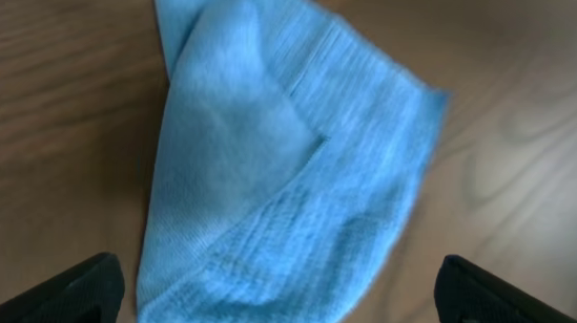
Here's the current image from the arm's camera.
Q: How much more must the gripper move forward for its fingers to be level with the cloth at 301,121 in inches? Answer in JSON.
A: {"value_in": 7.0}
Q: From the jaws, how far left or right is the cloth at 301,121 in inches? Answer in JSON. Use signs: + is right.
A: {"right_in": 0.7}
